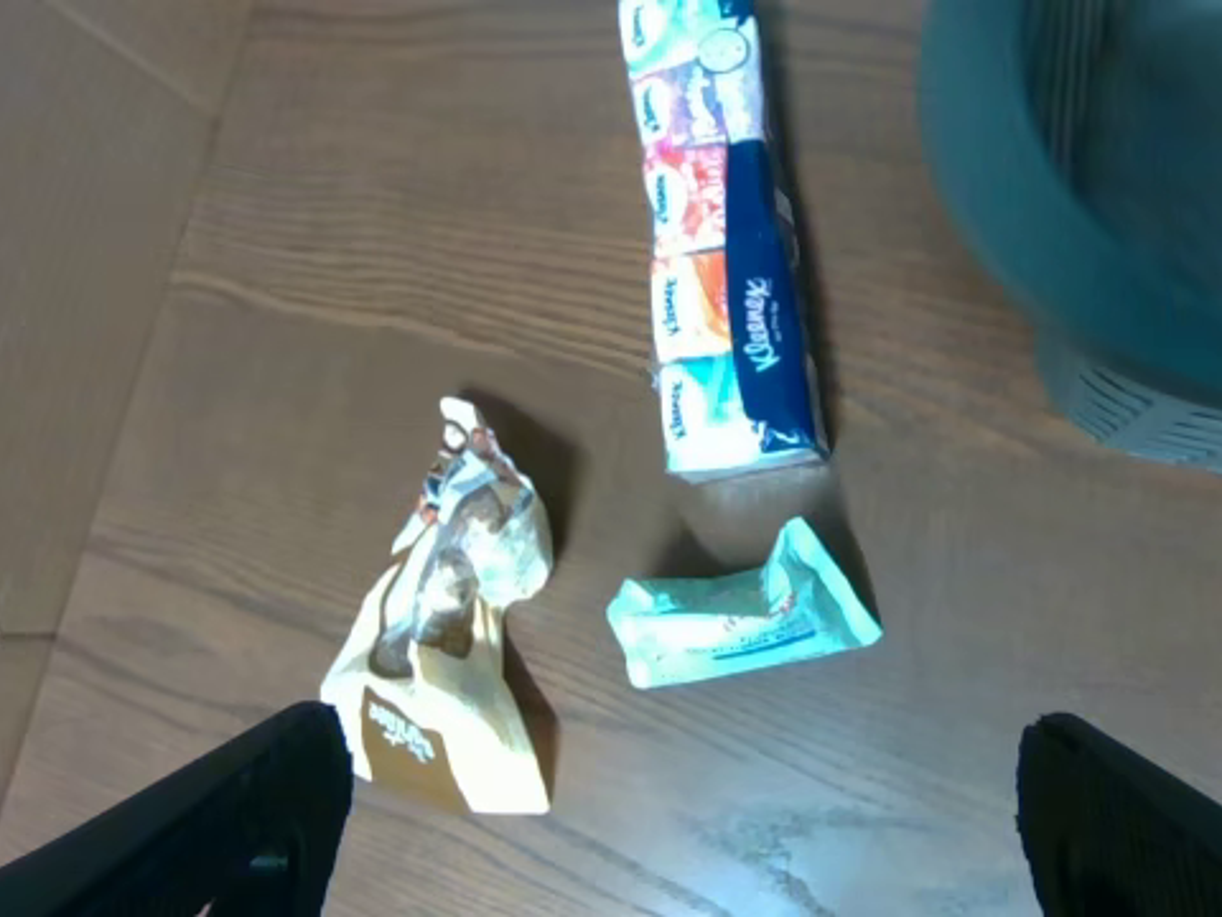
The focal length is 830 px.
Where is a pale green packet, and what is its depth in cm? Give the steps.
Location: (759, 620)
Opposite edges: (627, 656), (845, 577)
Span in pixels = sqrt((845 - 627)^2 + (656 - 577)^2) = 232 px
Actual span: about 11.3 cm
Depth = focal length * actual span / span in pixels = 830 * 11.3 / 232 = 40.4 cm
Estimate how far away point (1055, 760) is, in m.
0.087
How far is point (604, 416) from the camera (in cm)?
47.2
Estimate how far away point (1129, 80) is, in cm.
38.6
